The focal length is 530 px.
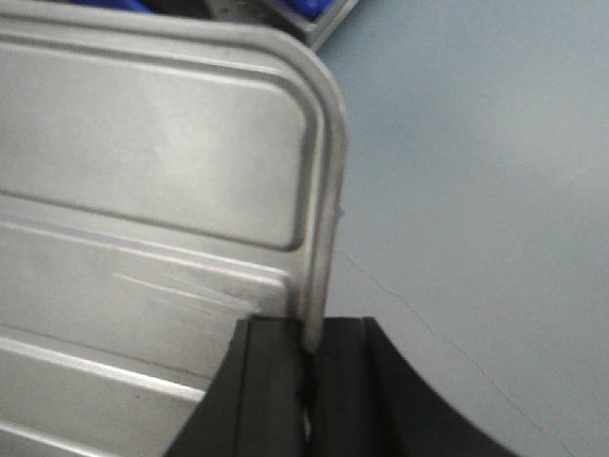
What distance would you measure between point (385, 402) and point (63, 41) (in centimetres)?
9.7

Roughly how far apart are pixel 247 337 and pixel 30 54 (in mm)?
78

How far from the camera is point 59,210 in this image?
0.130m

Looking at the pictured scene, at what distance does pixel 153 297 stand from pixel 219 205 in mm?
31

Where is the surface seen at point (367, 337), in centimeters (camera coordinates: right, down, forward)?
(1.3, 2.2, 10.6)

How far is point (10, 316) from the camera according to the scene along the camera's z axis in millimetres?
147

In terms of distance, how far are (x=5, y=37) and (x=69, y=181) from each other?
3.4 cm

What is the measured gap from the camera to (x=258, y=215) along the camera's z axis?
118 millimetres

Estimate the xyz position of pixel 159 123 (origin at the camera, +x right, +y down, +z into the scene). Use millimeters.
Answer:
(-32, -23, 114)

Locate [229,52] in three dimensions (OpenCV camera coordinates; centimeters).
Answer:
(-1.5, -3.5, 10.4)

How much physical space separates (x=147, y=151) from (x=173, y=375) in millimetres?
61

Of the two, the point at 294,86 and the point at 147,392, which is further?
the point at 147,392

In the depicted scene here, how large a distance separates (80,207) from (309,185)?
5.7 cm

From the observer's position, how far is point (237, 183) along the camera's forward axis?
0.115 meters

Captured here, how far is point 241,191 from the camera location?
116 millimetres

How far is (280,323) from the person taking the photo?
0.110m

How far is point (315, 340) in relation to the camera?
4.19 inches

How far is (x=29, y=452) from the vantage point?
0.167 m

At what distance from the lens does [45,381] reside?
152mm
